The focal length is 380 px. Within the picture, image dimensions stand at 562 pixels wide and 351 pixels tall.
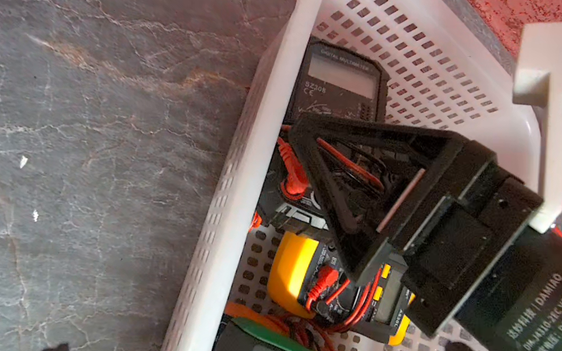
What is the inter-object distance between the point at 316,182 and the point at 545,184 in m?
0.09

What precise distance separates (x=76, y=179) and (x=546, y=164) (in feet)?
0.77

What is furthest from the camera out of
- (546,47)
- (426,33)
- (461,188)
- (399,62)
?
(399,62)

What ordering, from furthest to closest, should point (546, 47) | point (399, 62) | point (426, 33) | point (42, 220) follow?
point (399, 62)
point (426, 33)
point (42, 220)
point (546, 47)

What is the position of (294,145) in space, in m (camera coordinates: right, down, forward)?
(0.006, -0.014, 0.191)

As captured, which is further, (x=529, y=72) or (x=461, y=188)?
(x=529, y=72)

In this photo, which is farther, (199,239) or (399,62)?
(399,62)

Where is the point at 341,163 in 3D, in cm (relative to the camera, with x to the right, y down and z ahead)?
(3.2, -0.7, 20.8)

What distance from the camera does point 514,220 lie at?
148mm

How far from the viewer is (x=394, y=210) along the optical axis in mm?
155

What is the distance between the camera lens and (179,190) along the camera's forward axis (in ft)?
0.84

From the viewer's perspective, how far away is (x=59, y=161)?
212mm

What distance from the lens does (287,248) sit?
0.852 feet

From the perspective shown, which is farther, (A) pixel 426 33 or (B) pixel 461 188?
(A) pixel 426 33

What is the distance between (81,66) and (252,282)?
0.18 metres

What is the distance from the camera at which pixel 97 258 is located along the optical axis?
8.88 inches

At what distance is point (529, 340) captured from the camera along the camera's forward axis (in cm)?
15.3

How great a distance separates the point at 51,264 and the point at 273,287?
0.446 feet

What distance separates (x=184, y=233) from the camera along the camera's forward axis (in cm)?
25.8

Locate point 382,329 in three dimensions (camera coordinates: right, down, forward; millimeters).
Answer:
(78, 113, 316)

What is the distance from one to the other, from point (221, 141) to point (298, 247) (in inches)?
3.48

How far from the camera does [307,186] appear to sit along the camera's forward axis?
0.674 ft

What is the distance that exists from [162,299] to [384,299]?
172 millimetres
